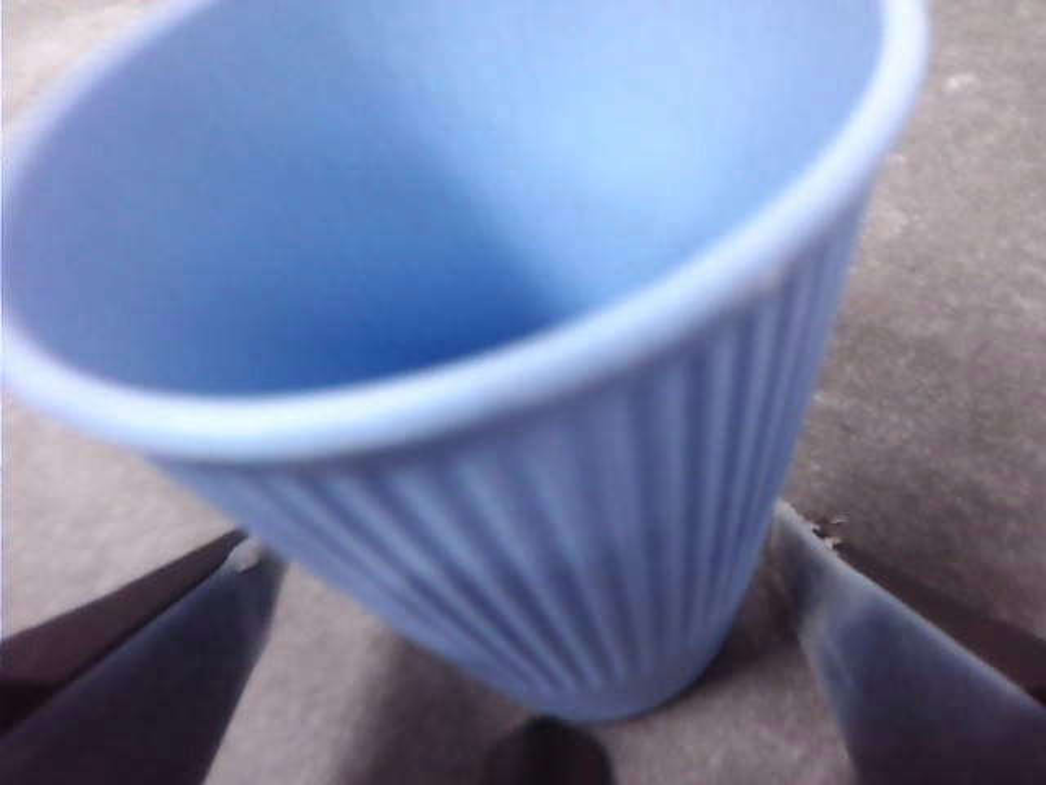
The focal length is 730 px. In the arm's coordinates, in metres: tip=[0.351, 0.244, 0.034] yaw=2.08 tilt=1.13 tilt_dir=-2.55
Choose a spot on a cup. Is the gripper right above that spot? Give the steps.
Cup: at (460, 290)
Where the gripper would land: (548, 580)
Offset right in the picture: about -0.009 m
Offset up in the picture: about 0.030 m
Picture right, in the arm's axes = (cos(yaw), sin(yaw)) = (cos(2.08), sin(2.08)) = (-0.487, 0.873)
Picture up, in the arm's axes = (-sin(yaw), cos(yaw)) = (-0.873, -0.487)
Move = offset right * picture right + offset up * picture up = -0.009 * (-0.487, 0.873) + 0.030 * (-0.873, -0.487) = (-0.022, -0.022) m
Goal = tip + move = (0.351, 0.244) + (-0.022, -0.022) = (0.329, 0.222) m
Distance to move = sqrt((-0.022)^2 + (-0.022)^2) = 0.031 m
Lined up (within 0.02 m)? 0.031 >= 0.02, so no
